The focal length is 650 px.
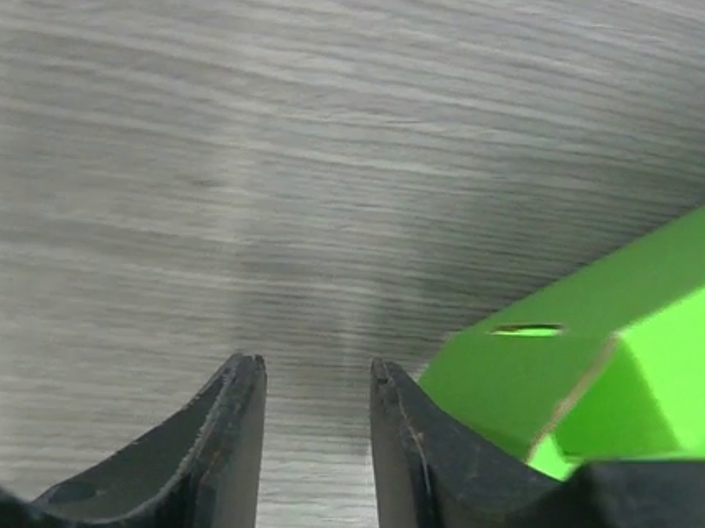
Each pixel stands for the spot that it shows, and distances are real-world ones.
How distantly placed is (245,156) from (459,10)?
0.245 ft

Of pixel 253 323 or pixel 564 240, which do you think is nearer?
pixel 253 323

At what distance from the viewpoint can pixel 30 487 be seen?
0.163 metres

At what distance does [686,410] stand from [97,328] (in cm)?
13.6

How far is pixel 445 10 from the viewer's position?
0.186m

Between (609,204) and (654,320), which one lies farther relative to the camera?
(609,204)

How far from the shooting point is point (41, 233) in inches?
6.32

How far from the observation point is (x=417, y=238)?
0.616 ft

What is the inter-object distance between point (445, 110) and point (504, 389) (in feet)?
0.294

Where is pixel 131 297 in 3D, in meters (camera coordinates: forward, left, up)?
(0.167, 0.058, -0.009)

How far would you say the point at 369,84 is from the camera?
182mm

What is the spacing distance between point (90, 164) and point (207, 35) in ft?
0.148

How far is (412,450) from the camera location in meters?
0.089

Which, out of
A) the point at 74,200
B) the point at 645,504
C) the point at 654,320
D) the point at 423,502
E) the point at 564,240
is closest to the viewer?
the point at 645,504

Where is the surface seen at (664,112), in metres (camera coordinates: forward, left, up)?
(0.208, -0.098, 0.048)

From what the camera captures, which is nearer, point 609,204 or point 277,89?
point 277,89

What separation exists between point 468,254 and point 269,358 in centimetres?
6.6

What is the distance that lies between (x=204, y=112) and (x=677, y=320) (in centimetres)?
12.2

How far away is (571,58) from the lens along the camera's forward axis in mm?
198

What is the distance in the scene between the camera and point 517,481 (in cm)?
7.7

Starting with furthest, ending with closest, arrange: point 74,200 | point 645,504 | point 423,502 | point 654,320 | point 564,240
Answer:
1. point 564,240
2. point 74,200
3. point 654,320
4. point 423,502
5. point 645,504

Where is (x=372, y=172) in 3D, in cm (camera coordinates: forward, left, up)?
(18.3, -0.6, 2.5)

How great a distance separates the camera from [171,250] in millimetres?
169
